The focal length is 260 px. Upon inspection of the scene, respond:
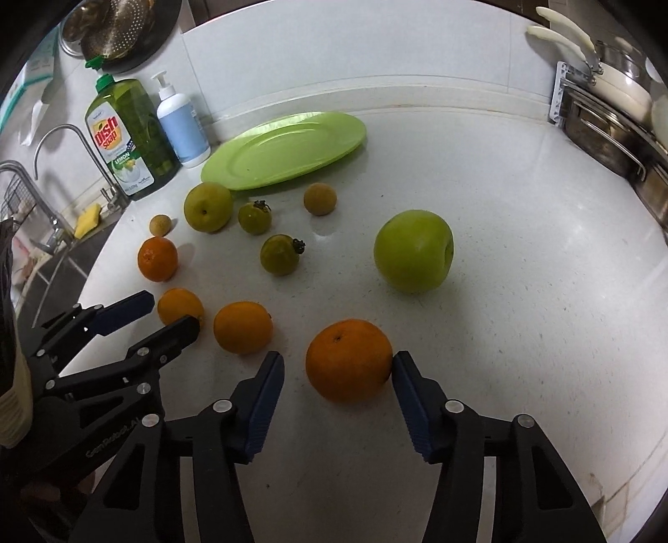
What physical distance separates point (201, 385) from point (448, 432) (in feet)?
0.493

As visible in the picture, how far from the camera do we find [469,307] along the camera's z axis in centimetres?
15.0

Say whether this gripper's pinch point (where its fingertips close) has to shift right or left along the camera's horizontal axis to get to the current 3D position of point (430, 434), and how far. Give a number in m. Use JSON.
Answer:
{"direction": "right", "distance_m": 0.027}

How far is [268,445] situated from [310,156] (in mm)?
288

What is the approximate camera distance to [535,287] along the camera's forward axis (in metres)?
0.148

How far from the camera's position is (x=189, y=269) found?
0.683 feet

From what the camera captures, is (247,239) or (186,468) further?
(247,239)

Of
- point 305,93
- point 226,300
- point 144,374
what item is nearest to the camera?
point 144,374

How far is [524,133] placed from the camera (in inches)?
11.69

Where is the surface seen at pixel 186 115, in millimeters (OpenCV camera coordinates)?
(-234, -266, 282)

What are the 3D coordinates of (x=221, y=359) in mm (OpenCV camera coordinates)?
(-78, 48, 155)

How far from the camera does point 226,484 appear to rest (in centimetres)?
4.3

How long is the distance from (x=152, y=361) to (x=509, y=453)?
15.4 centimetres

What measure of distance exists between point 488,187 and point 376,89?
0.286m

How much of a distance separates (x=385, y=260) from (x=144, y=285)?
234 millimetres

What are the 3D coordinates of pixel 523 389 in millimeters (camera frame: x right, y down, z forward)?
(110, 60, 113)

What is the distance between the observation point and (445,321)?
0.148 metres

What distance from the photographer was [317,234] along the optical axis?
0.674ft

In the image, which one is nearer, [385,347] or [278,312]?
[385,347]

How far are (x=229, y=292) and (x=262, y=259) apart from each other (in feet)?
0.128

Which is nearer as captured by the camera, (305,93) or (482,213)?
(482,213)

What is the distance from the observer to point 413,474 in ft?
0.335

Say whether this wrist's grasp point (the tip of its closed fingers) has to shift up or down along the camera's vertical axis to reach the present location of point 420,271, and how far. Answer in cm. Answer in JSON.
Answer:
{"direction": "up", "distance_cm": 4.5}

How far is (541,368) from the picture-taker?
117 millimetres

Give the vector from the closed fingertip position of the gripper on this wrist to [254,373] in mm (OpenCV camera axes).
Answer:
(-52, 17, 17)

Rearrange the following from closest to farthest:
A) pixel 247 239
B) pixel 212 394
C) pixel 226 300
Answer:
pixel 212 394
pixel 226 300
pixel 247 239

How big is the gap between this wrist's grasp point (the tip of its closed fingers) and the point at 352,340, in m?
0.022
